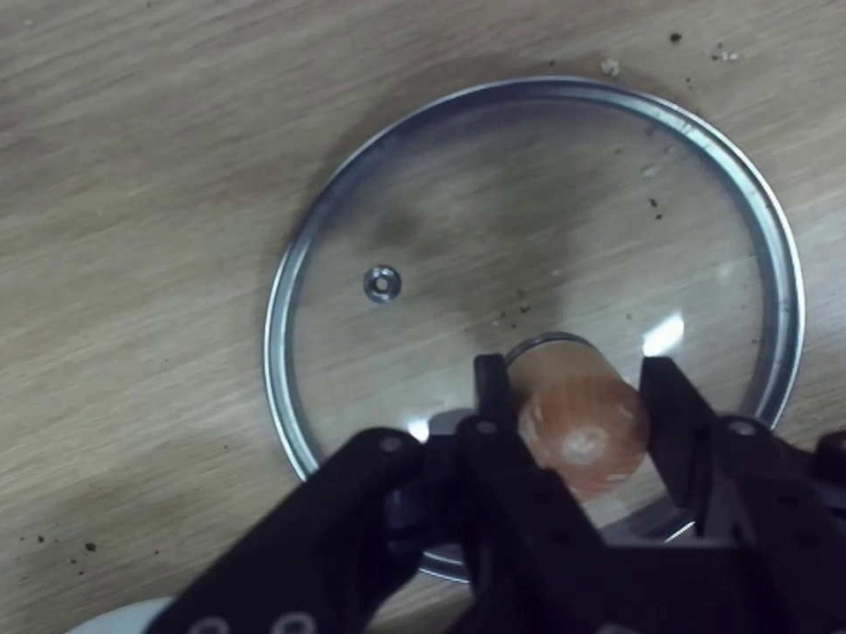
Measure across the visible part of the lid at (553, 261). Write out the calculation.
True size ≈ 15.9 cm
Opposite edges: (272, 294), (790, 235)
Apparent size = √((790 - 272)² + (294 - 235)²) = 521 px
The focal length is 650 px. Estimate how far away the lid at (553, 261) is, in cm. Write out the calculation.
Distance = focal length · true size / apparent size = 650 · 15.9 / 521 = 19.8 cm
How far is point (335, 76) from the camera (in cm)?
17.4
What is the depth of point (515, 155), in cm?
18.5
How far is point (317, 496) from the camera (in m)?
0.103
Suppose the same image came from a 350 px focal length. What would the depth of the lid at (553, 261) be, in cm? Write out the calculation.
Distance = focal length · true size / apparent size = 350 · 15.9 / 521 = 10.7 cm
